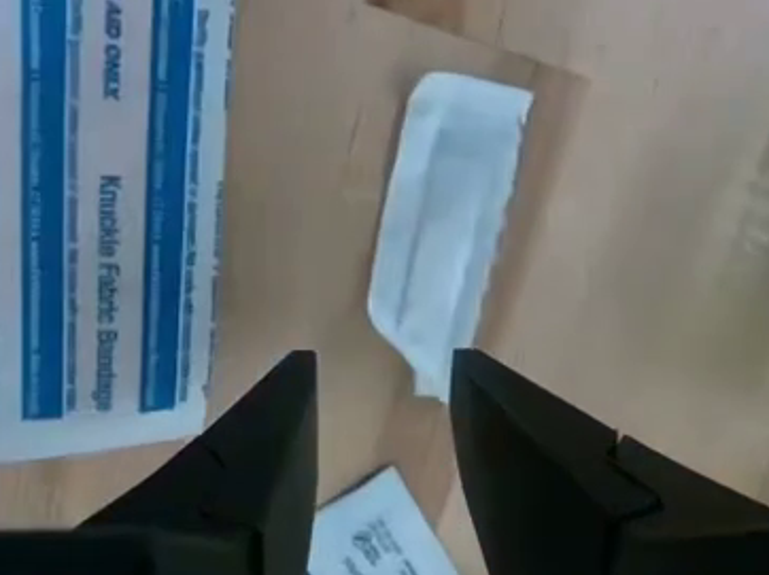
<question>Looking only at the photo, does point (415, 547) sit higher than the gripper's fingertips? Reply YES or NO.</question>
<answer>NO.</answer>
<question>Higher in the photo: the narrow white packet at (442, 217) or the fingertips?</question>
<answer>The narrow white packet at (442, 217).</answer>
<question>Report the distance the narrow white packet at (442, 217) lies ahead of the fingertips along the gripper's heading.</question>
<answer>2.1 centimetres.</answer>
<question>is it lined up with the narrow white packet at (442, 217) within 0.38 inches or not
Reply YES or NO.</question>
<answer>NO.</answer>
